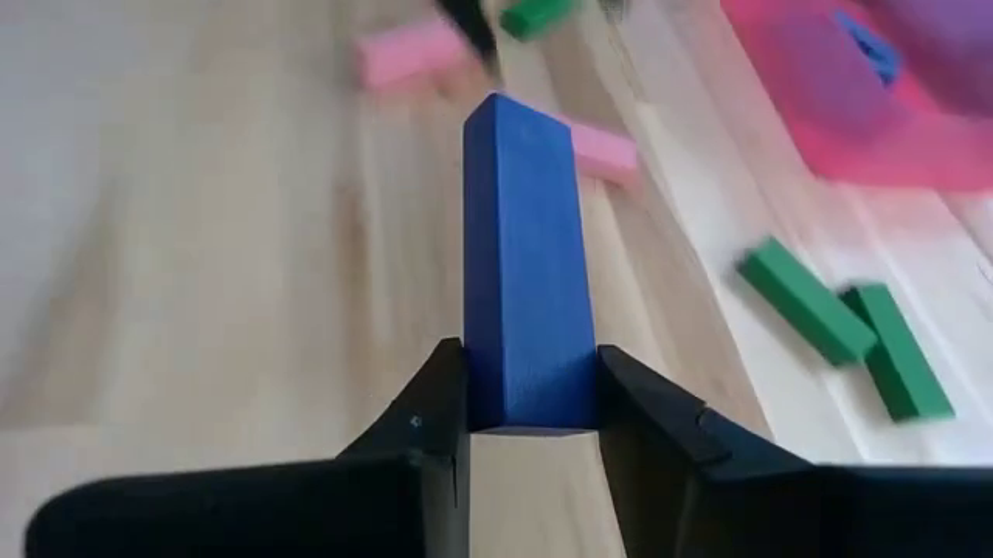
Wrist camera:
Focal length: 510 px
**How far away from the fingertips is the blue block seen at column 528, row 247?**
Approximately 26 millimeters

